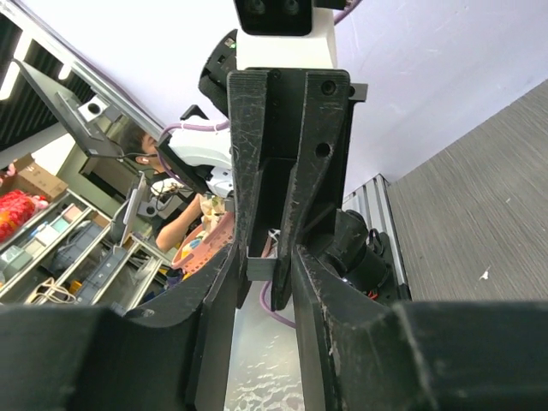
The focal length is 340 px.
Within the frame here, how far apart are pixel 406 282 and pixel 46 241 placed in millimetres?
4144

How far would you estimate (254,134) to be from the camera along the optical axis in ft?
0.583

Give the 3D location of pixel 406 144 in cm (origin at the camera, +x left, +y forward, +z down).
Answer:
(-29.3, 71.7, -13.9)

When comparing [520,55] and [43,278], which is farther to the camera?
[43,278]

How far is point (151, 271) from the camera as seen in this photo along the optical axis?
410.5cm

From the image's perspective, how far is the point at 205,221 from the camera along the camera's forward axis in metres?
0.951

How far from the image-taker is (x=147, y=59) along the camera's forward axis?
2.249ft

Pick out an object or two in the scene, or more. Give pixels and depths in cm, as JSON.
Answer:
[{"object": "staples", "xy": [261, 270], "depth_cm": 15.5}]

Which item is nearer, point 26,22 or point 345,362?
point 345,362

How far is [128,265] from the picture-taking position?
4.116 m

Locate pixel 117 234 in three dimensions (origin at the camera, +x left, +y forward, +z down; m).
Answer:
(0.346, 0.763, 0.057)

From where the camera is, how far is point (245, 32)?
7.76 inches

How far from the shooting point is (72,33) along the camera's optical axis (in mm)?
684

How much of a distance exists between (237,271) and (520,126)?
58.9cm

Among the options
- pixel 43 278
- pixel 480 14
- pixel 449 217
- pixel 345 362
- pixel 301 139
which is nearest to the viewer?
pixel 345 362

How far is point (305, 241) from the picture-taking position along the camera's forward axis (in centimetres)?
19.5

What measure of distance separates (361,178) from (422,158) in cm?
13.7

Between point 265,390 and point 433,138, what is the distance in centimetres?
58.9
